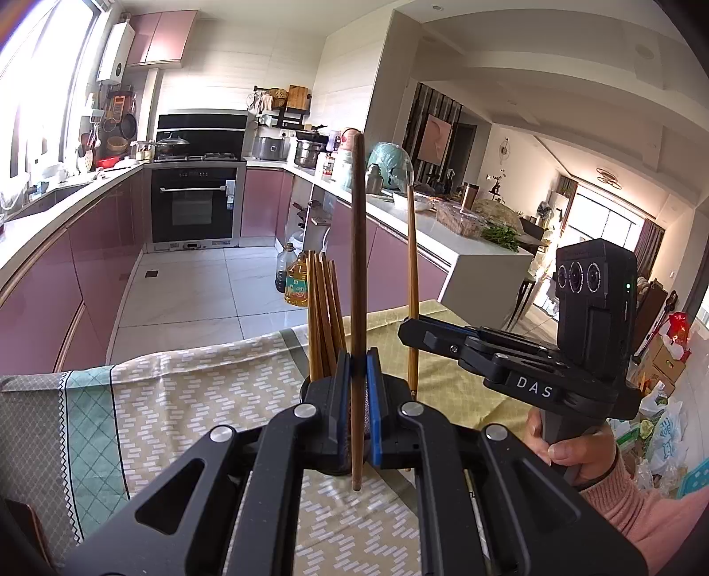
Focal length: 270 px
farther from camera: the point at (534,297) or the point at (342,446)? The point at (534,297)
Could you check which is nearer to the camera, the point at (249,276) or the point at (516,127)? The point at (249,276)
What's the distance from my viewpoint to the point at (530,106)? 8.4 ft
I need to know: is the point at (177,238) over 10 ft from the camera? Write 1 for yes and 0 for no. 0
